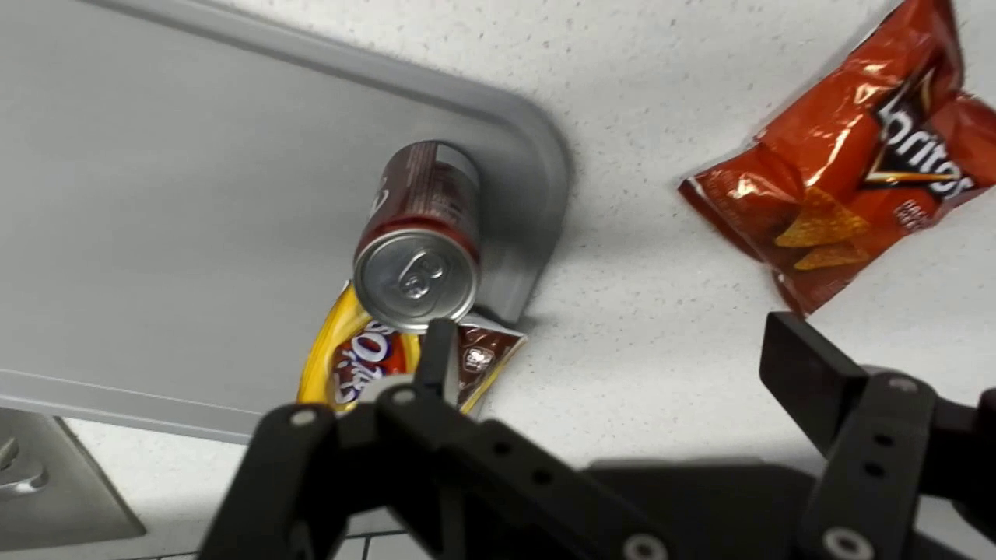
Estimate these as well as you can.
Which way, left or right, is the wrong direction to pan the camera to centre the orange-red snack packet @ (873,156)?
left
Trimming one side off the image so that the grey tray @ (205,129) stays in, which side goes, the right or left?
right
